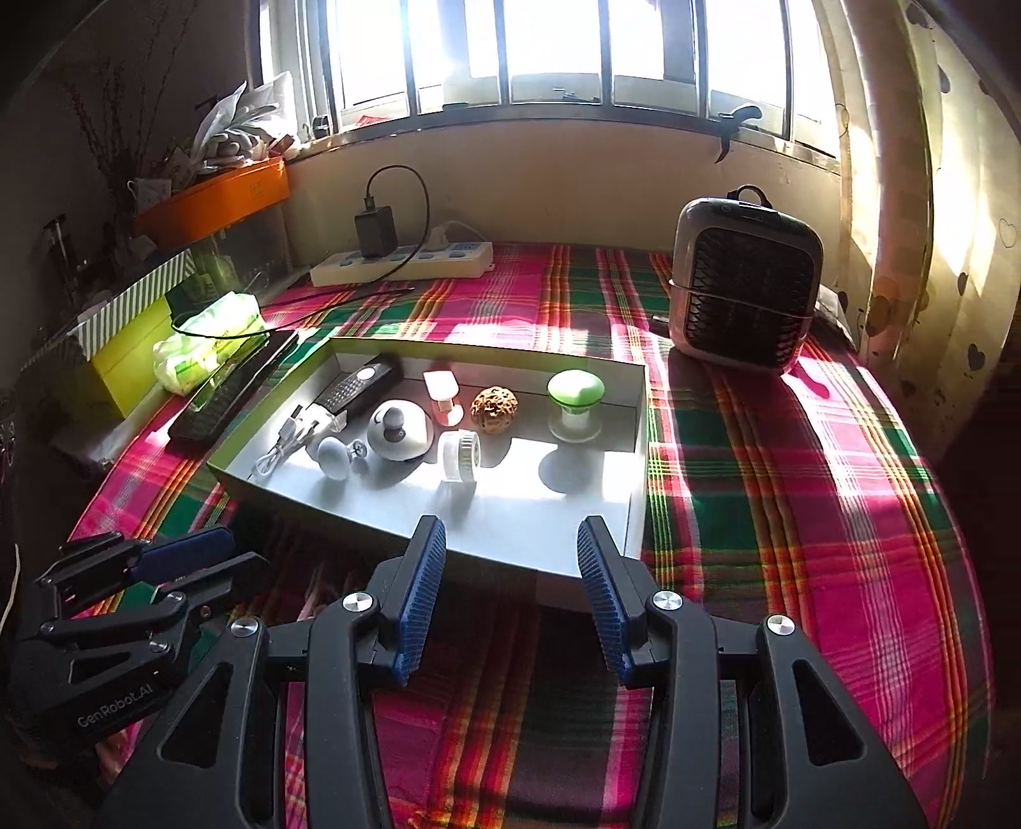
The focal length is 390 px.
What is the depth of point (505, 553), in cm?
18.3
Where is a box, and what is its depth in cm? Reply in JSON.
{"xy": [512, 525], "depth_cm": 19.5}
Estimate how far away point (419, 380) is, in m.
0.288
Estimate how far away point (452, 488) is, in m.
0.215
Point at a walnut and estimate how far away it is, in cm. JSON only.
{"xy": [494, 410], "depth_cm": 23.0}
